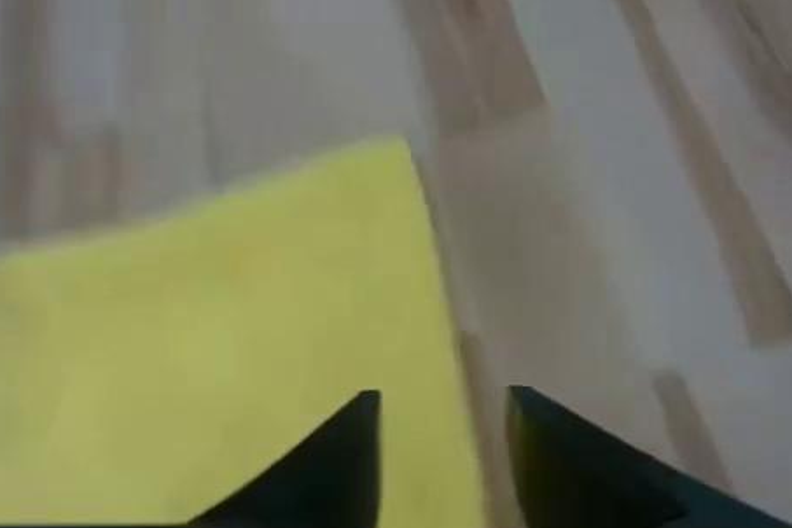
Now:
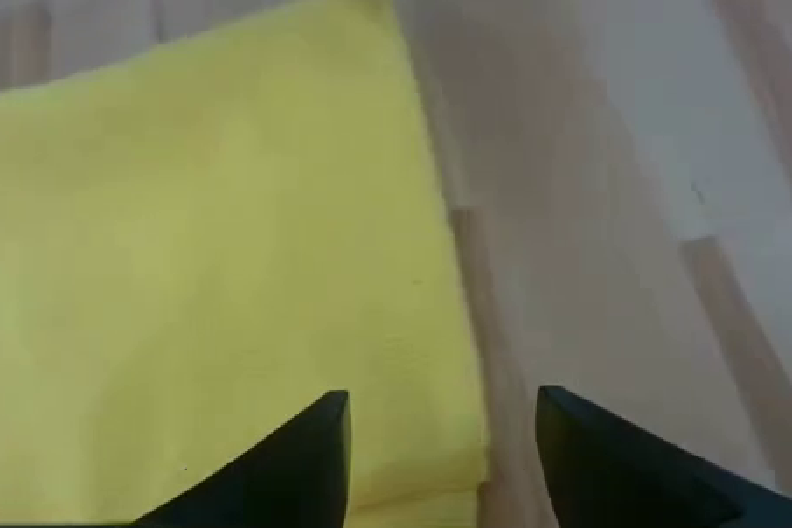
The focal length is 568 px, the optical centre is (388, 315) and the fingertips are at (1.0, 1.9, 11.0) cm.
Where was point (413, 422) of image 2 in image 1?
out of view
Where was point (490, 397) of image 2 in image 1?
[489, 507]
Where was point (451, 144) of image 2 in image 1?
[464, 285]
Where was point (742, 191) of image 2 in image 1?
[704, 331]
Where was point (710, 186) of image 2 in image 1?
[678, 326]
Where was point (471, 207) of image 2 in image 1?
[476, 333]
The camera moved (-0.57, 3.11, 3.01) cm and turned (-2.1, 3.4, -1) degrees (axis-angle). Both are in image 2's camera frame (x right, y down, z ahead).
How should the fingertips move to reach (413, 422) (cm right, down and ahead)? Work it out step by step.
Match in image 1: out of view, so can't triangulate
Depth by eye ≈ 13.0 cm
Right of the camera = (x - centre x) * depth / focal length = (413 - 388) * 13.0 / 568 = 0.6 cm
Down from the camera = (y - centre y) * depth / focal length = (422 - 315) * 13.0 / 568 = 2.4 cm
Offset = (right, down, depth) - fingertips = (0.6, 2.4, 13.0) - (1.0, 1.9, 11.0) = (-0.4, 0.5, 2.0) cm
Would the fingertips close on that exact spot? no
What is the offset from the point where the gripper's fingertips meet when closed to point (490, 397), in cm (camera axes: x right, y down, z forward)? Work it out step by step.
Match in image 1: (489, 507)
Lens distortion: small
Without the rotation = (489, 507) rotated by (2.1, -3.4, 1) degrees = (450, 484)
Shift in y = 484 - 397 = 87 px
Pixels from centre = 484 - 315 = 169 px
Depth = (focal length * move down - pixels from centre * move ahead) / shift = (568 * 3.11 - 169 * 3.01) / 87 = (1766.48 - 508.69) / 87 = 1257.79 / 87 = 14.5 cm
Right of the camera = (x - centre x) * depth / focal length = (490 - 388) * 14.5 / 568 = 2.6 cm
Down from the camera = (y - centre y) * depth / focal length = (397 - 315) * 14.5 / 568 = 2.1 cm
Offset = (right, down, depth) - fingertips = (2.6, 2.1, 14.5) - (1.0, 1.9, 11.0) = (1.6, 0.2, 3.5) cm
Would the fingertips close on that exact spot? no
